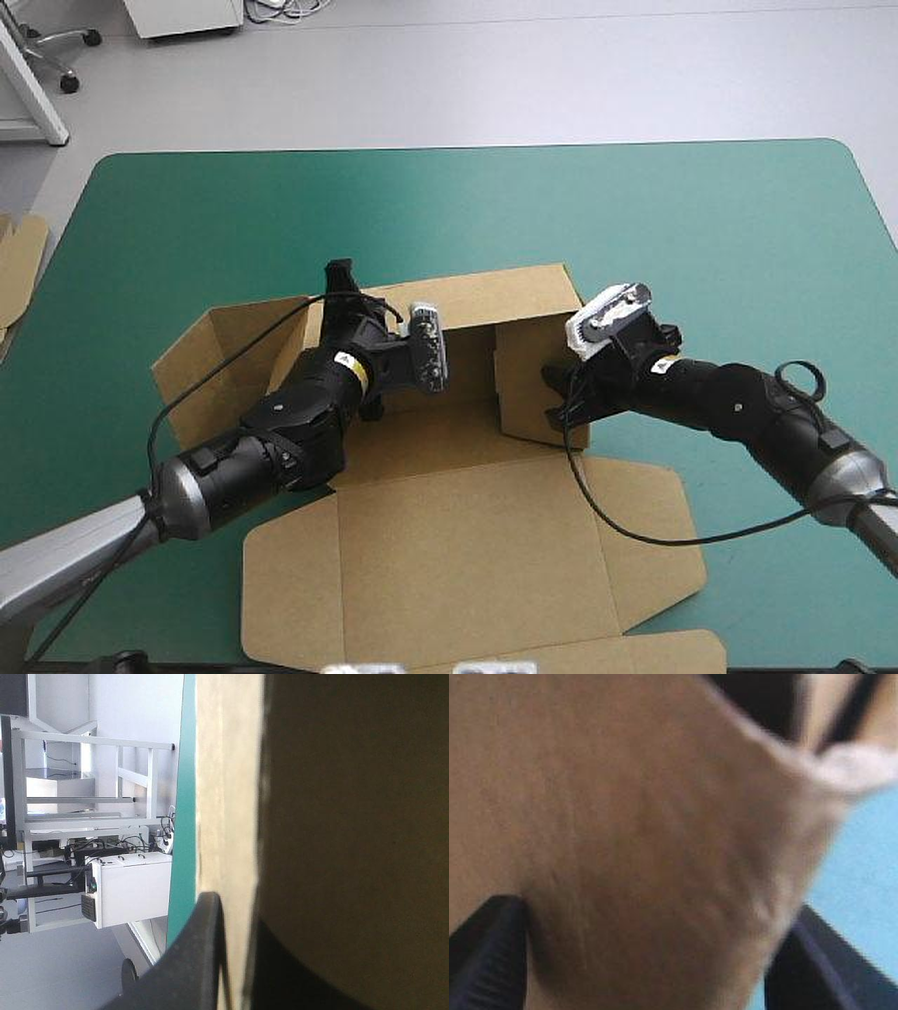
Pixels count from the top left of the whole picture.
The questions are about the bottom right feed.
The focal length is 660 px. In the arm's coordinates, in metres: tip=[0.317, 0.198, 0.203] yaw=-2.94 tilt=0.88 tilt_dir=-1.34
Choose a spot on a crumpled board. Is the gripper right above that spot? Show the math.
Crumpled board: pixel (641, 881)
Going straight down, the gripper lands at: (646, 944)
Error right in the image: about 0.000 m
Error up in the image: about 0.000 m
Image right, in the arm's axes = (cos(yaw), sin(yaw)) = (cos(-2.94), sin(-2.94)) = (-0.980, -0.200)
Image up, in the arm's axes = (-sin(yaw), cos(yaw)) = (0.200, -0.980)
Move = error right * image right + error up * image up = 0.000 * (-0.980, -0.200) + 0.000 * (0.200, -0.980) = (0.000, 0.000) m
New position = tip + move = (0.317, 0.198) + (0.000, 0.000) = (0.317, 0.198) m
Length of the move = sqrt(0.000^2 + 0.000^2) = 0.000 m
Lined up (within 0.02 m)? 0.000 < 0.02, so yes
